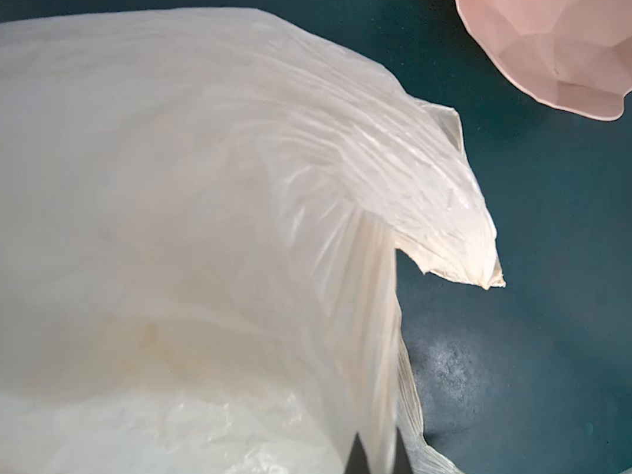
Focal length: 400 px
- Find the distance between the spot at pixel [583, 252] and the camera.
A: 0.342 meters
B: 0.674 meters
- A
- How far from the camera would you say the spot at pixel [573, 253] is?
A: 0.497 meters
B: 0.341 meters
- B
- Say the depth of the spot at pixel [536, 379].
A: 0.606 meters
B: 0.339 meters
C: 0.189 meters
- B
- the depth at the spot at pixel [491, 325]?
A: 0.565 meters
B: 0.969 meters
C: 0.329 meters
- C
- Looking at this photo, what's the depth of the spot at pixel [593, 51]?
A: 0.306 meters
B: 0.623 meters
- A
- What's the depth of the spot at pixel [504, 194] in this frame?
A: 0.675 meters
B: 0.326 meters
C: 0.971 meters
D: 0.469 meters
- B
